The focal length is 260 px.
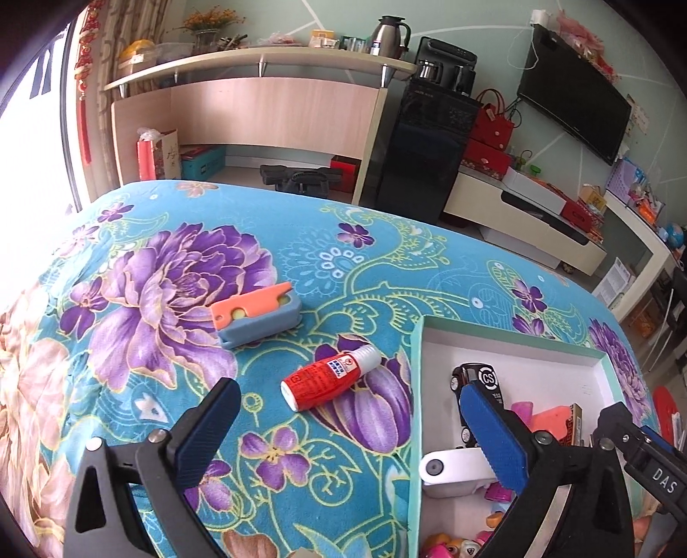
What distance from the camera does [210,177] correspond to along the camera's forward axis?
1.302 m

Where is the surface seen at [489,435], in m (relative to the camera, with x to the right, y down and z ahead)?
(0.054, 0.050, 0.081)

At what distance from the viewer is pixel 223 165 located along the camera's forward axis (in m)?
1.404

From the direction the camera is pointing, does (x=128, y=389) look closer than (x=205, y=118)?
Yes

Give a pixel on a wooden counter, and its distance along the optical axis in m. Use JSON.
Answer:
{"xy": [258, 112], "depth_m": 1.043}

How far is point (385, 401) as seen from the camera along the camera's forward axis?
181 millimetres

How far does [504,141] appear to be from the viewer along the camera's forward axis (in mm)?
1040

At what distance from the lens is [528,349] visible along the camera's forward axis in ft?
0.719

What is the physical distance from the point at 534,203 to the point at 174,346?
159.5cm

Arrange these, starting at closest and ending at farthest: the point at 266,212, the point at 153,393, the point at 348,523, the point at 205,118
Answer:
the point at 348,523 → the point at 153,393 → the point at 266,212 → the point at 205,118

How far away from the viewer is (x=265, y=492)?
0.119m

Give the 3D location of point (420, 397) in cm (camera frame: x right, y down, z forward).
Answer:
(4.5, 5.9, 15.3)

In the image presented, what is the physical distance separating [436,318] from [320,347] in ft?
0.311

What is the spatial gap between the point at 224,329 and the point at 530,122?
5.961 feet

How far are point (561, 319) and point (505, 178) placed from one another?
49.31 inches

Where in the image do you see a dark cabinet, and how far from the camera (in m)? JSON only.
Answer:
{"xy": [425, 142], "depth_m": 0.960}

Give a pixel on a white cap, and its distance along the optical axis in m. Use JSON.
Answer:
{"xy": [369, 357], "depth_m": 0.186}

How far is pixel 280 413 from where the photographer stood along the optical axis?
0.520 feet

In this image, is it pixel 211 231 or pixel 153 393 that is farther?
pixel 211 231

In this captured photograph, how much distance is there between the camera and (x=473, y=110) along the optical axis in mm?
796
